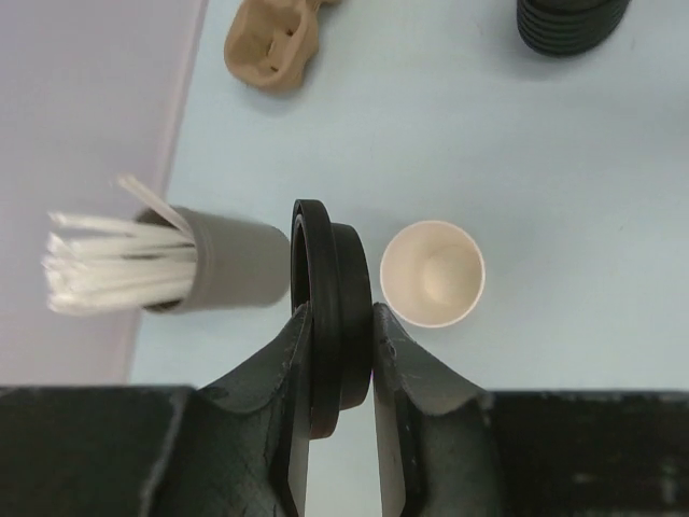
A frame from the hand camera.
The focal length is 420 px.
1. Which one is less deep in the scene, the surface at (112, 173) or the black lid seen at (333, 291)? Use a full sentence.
Of the surface at (112, 173) and the black lid seen at (333, 291), the one in front from the camera's view is the black lid seen at (333, 291).
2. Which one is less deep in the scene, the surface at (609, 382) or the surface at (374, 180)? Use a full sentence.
Of the surface at (609, 382) and the surface at (374, 180), the one in front from the camera's view is the surface at (609, 382).
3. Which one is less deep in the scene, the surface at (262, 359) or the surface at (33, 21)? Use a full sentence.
Of the surface at (262, 359) and the surface at (33, 21), the one in front from the camera's view is the surface at (262, 359).
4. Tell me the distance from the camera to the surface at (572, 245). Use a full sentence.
From the look of it, the surface at (572, 245) is 37.9 cm from the camera.
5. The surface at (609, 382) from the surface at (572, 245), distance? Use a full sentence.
The actual distance between the surface at (609, 382) and the surface at (572, 245) is close to 12.4 cm.
